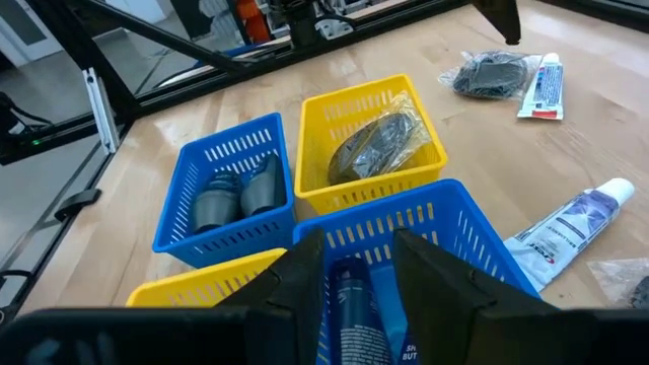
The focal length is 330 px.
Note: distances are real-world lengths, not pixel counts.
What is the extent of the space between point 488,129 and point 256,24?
99.14 inches

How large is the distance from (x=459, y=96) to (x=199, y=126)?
1.261ft

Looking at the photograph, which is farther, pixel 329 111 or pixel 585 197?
pixel 329 111

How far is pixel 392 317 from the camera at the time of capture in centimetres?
21.3

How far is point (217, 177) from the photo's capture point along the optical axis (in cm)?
33.8

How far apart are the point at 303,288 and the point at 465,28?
56.6cm

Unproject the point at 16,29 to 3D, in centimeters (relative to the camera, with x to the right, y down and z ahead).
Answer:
(-410.8, -205.9, 434.3)

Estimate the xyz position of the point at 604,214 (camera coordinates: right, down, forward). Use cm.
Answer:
(17.9, 1.9, 20.8)

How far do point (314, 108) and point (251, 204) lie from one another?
0.133 metres

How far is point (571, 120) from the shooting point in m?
0.301

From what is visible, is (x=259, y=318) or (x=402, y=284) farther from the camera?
(x=402, y=284)

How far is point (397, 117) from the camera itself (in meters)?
0.292

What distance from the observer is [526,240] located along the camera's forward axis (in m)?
0.216

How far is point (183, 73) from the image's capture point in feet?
2.376

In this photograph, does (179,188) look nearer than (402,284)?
No

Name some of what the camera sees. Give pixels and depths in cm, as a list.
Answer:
- tube (349,303): 19.6 cm
- packet (380,142): 28.5 cm

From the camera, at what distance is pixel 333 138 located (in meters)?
0.367

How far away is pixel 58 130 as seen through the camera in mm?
644
